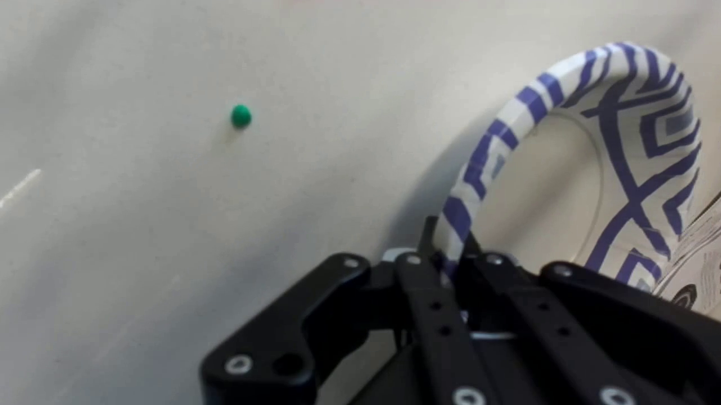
Q1. From this vantage point, how far off is the white plate located at (636,190)? Roughly is fine.
A1. 195 millimeters.

Q2. delta depth the surface at (444,163) vs the surface at (164,220)? Roughly is fine.
A2. 50 millimeters.

Q3. How far is the surface at (145,57) from where the picture was taken? Roughly is fine.
A3. 111 millimeters.

Q4. I want to know how far the surface at (361,85) is from the white plate located at (636,190). Roughly is fine.
A4. 143 millimeters.

Q5. Give me the range from the camera to the surface at (588,221). Roughly is fine.
A5. 207 millimeters.

Q6. What's the depth to the surface at (361,85)? Roughly is fine.
A6. 146 millimeters.

Q7. How far is the surface at (361,221) from me, looking through this camera? Roughly is fine.
A7. 166 millimeters.

Q8. depth from camera for the surface at (170,39)
Roughly is fine.
A8. 113 millimeters.

